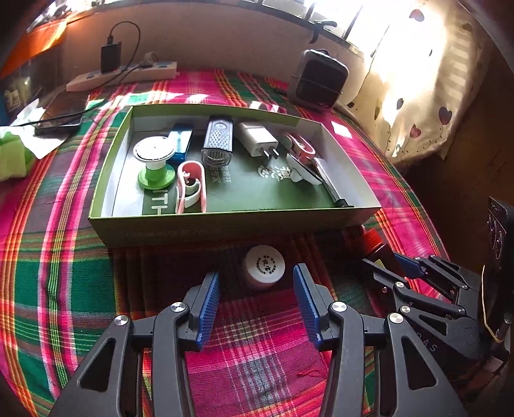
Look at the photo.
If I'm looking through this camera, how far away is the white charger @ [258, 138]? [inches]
roughly 7.7 in
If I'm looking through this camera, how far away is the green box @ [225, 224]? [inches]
roughly 4.8 in
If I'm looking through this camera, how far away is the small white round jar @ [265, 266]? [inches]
roughly 4.8 in
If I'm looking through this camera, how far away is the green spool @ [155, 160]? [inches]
roughly 4.8 in
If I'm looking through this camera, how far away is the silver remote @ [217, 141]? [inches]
roughly 6.6 in
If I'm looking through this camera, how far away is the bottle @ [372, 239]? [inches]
roughly 6.1 in
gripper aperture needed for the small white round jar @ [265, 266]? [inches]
roughly 1.1 in
